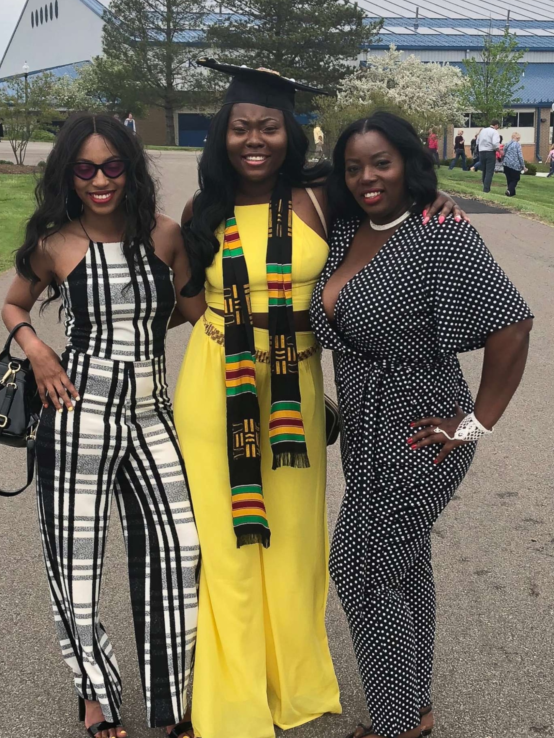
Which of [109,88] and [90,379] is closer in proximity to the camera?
[90,379]

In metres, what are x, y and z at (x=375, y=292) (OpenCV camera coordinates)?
(0.27, -0.21, 2.69)

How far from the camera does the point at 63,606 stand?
10.1ft

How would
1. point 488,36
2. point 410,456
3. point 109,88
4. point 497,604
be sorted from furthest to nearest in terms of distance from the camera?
point 109,88 → point 488,36 → point 497,604 → point 410,456

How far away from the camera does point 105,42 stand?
5453cm

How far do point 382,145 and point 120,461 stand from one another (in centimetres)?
124

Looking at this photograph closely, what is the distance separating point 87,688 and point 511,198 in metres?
19.1

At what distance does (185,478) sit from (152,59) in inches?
2116

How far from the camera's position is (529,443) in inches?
240

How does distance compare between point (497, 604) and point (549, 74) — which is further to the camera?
point (549, 74)

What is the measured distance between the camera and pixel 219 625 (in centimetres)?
303

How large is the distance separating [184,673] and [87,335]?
3.67ft

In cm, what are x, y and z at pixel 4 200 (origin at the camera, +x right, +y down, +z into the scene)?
(-567, -351, 2017)

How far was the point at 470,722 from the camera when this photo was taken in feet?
10.4

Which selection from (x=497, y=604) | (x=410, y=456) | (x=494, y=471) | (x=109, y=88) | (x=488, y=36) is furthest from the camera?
(x=109, y=88)

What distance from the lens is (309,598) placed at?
10.3 feet

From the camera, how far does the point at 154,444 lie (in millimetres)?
3034

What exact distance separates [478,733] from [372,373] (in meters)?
1.25

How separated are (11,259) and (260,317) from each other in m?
11.1

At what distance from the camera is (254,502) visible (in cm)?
297

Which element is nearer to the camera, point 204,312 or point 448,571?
point 204,312

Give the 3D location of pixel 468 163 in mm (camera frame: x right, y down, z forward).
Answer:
(7249, -7801, 36876)

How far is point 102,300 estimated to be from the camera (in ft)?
9.65
